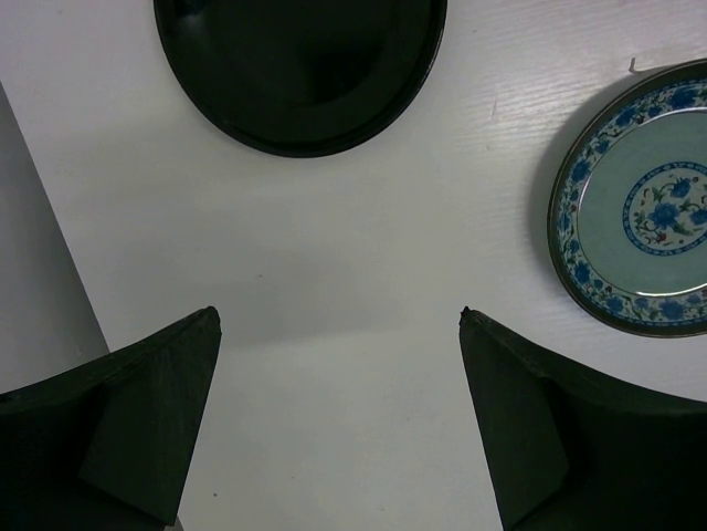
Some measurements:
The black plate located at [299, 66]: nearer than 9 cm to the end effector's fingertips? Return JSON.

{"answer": false}

